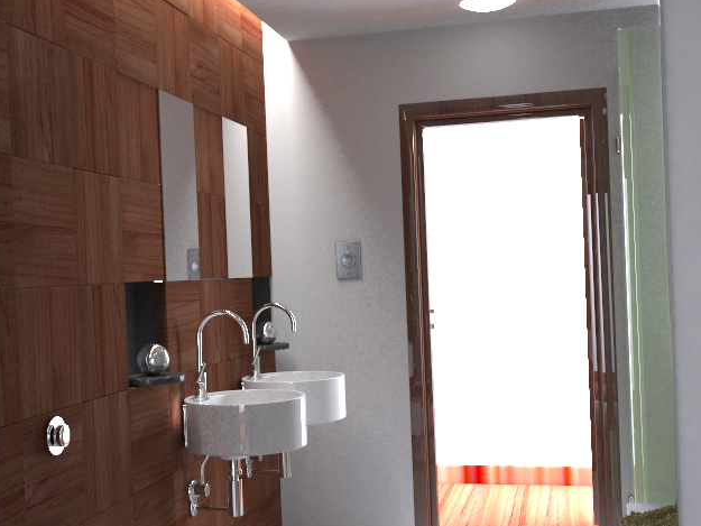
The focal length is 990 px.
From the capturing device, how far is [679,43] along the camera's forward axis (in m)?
1.76

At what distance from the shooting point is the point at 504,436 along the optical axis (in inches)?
71.0

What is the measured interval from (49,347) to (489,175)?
3.07 ft

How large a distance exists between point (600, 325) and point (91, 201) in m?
1.00

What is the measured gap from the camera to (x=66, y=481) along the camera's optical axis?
1.98m

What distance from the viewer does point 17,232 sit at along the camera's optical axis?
2001mm

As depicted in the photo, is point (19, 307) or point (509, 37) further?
point (19, 307)

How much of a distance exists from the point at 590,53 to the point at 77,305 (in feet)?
3.56

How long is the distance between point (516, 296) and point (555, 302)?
0.23ft

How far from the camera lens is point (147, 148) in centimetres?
194

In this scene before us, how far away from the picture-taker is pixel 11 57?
6.58 feet

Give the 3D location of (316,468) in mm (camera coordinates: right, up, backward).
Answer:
(-64, -388, -1873)

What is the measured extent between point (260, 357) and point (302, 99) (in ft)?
1.63

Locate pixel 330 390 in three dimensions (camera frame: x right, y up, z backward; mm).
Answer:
(-39, -241, -1868)

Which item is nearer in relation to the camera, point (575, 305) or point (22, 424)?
point (575, 305)

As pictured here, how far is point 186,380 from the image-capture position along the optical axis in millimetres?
1927

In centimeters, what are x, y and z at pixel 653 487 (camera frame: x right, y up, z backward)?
(52, -39, -175)

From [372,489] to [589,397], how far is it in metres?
0.43

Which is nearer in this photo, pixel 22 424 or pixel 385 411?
pixel 385 411

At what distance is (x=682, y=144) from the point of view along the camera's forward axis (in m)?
1.76

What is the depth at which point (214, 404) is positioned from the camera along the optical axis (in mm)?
1915
